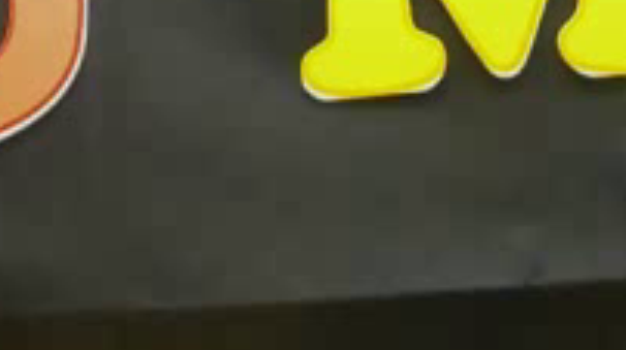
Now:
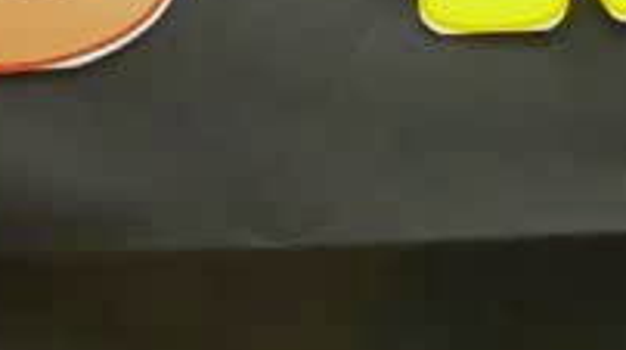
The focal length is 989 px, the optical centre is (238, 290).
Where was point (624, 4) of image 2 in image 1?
[503, 61]
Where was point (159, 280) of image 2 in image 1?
[68, 338]
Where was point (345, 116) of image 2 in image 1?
[237, 182]
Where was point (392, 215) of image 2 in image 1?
[278, 274]
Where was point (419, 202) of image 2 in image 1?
[305, 262]
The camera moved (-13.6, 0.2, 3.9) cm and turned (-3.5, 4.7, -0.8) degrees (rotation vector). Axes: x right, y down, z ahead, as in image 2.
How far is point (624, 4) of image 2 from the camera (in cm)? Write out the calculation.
Match in image 1: (503, 61)
Lens distortion: too large to triangulate
Depth ≈ 64.4 cm
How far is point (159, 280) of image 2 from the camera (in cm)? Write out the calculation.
Match in image 1: (68, 338)
Lens distortion: too large to triangulate
Depth ≈ 70.1 cm
